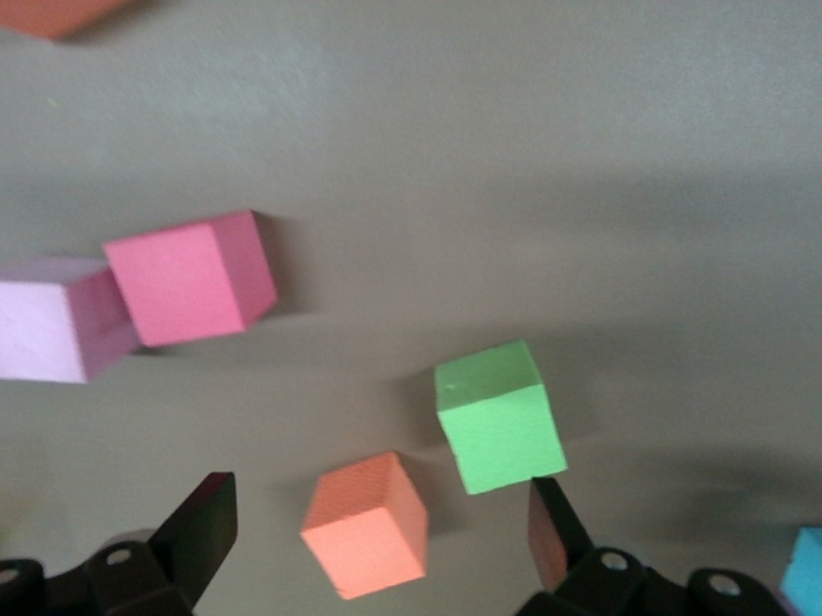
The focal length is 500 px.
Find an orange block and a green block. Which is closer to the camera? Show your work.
Orange block: at (364, 531), depth ≈ 31.1 cm
Green block: at (492, 397), depth ≈ 27.5 cm
Depths: 27.5 < 31.1
Closer: green block
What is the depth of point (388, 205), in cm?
30.1
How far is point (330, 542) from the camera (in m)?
0.315
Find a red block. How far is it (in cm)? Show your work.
Pixel: (195, 281)
Edge pixels: (124, 299), (265, 264)
Size in the image = √((265 - 124)² + (299 - 264)²) = 145 px
Real size ≈ 7.9 cm
Depth = focal length × real size / size in the image = 500 × 7.9 / 145 = 27.2 cm
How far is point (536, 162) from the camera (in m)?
0.288
